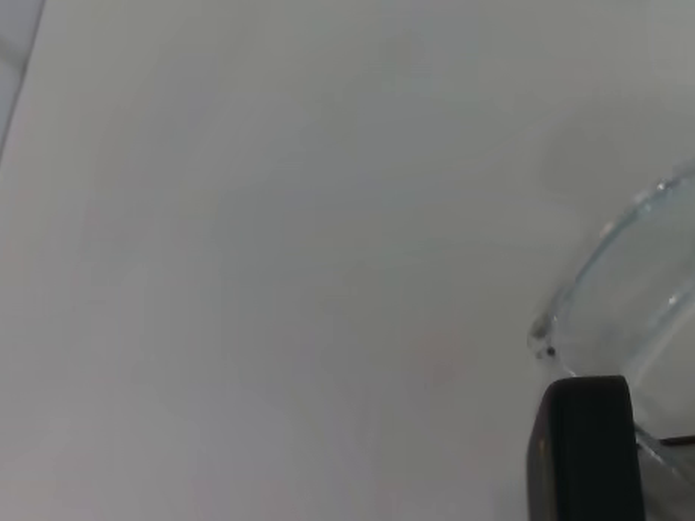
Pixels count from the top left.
**Question:** quick q: the point at (82, 5) under 0.2 metres from the cam? (Y/N)
**Answer:** N.

**Question:** Next, the distance between the point at (82, 5) and the point at (467, 280). In m, please.
**Answer:** 0.293 metres.

**Question:** In this picture, how far from the camera is the point at (17, 350)? In m, please.
**Answer:** 0.422 metres.

**Question:** please estimate depth for the point at (77, 115)
In m, please.
**Answer:** 0.460 metres.

**Question:** How much distance separates the camera from the point at (623, 74)? In m, please.
**Answer:** 0.308 metres.

